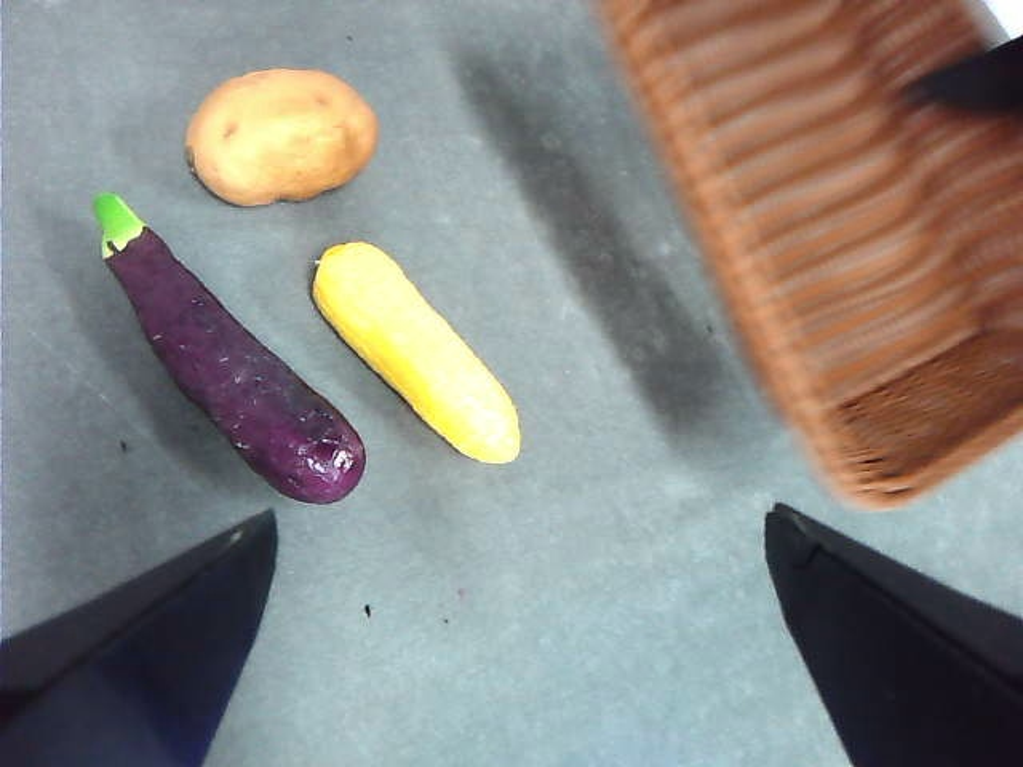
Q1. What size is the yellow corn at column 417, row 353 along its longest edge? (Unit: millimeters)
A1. Approximately 136 millimetres

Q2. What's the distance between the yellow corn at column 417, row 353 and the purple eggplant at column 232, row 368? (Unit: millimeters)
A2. Approximately 80 millimetres

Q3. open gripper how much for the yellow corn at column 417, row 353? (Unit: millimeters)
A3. Approximately 41 millimetres

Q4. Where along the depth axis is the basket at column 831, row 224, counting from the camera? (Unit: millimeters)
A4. Approximately 385 millimetres

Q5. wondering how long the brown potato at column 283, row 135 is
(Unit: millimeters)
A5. Approximately 94 millimetres

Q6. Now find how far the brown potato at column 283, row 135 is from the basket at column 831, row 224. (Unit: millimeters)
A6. Approximately 282 millimetres

